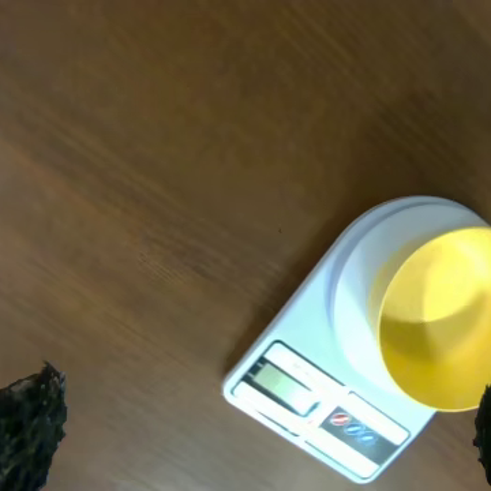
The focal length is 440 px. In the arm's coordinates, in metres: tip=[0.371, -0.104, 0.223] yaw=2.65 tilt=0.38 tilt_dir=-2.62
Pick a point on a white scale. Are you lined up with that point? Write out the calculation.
White scale: pixel (310, 383)
Going straight down, the gripper lands at: (210, 249)
Error right in the picture ≈ 0.072 m
Error up in the picture ≈ -0.100 m
Picture right, in the arm's axes = (cos(yaw), sin(yaw)) = (cos(2.65), sin(2.65)) = (-0.882, 0.472)
Picture up, in the arm's axes = (-sin(yaw), cos(yaw)) = (-0.472, -0.882)
Move = error right × picture right + error up × picture up = 0.072 × (-0.882, 0.472) + (-0.100) × (-0.472, -0.882) = (-0.016, 0.122) m
Goal = tip + move = (0.371, -0.104) + (-0.016, 0.122) = (0.355, 0.018) m
Length of the move = √((-0.016)² + 0.122²) = 0.123 m
Lined up (within 0.02 m)? 0.123 ≥ 0.02, so no
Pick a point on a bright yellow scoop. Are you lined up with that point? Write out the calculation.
Bright yellow scoop: pixel (464, 313)
Going straight down, the gripper lands at: (210, 249)
Error right in the picture ≈ 0.179 m
Error up in the picture ≈ -0.045 m
Picture right, in the arm's axes = (cos(yaw), sin(yaw)) = (cos(2.65), sin(2.65)) = (-0.882, 0.472)
Picture up, in the arm's axes = (-sin(yaw), cos(yaw)) = (-0.472, -0.882)
Move = error right × picture right + error up × picture up = 0.179 × (-0.882, 0.472) + (-0.045) × (-0.472, -0.882) = (-0.137, 0.124) m
Goal = tip + move = (0.371, -0.104) + (-0.137, 0.124) = (0.234, 0.020) m
Length of the move = √((-0.137)² + 0.124²) = 0.185 m
Lined up (within 0.02 m)? 0.185 ≥ 0.02, so no
